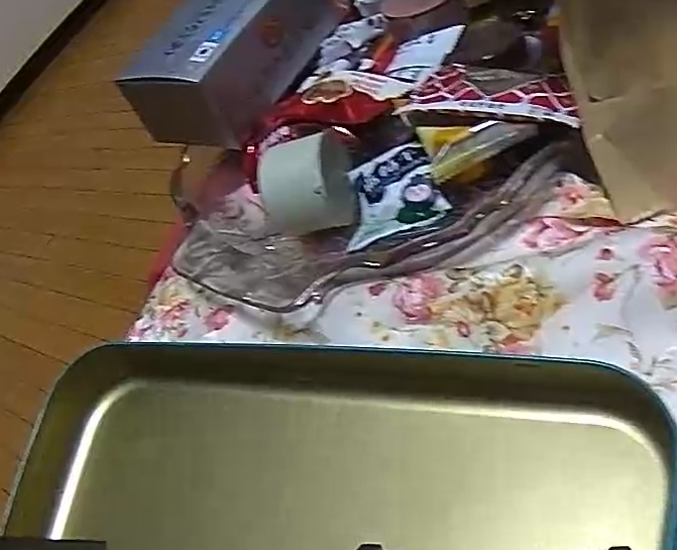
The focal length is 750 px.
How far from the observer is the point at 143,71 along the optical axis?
1.342 feet

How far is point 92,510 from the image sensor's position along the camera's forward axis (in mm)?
347

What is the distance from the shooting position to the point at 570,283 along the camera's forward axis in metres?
0.277

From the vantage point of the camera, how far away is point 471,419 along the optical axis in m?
0.281

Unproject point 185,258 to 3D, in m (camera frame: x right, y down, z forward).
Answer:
(-0.078, -0.009, 0.380)

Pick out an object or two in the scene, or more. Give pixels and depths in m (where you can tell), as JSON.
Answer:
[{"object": "grey box", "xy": [229, 40], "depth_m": 0.397}, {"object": "glass dish", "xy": [239, 262]}, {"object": "tape roll", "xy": [305, 187], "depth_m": 0.343}, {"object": "tin", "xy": [668, 444], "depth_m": 0.232}]

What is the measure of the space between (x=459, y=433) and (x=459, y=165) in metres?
0.114

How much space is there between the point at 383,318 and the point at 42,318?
2.848 feet

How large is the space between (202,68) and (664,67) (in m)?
0.234

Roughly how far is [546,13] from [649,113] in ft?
0.525

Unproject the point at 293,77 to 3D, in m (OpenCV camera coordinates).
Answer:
(-0.030, -0.118, 0.443)

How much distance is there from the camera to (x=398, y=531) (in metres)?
0.268

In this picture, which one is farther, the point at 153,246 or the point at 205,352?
the point at 153,246

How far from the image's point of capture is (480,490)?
0.858 feet

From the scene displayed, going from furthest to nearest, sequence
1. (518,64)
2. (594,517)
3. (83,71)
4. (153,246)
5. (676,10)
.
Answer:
(83,71) → (153,246) → (518,64) → (676,10) → (594,517)

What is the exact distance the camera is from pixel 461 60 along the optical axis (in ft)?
1.210

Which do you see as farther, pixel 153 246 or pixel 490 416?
pixel 153 246

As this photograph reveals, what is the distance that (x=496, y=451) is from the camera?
0.879 ft
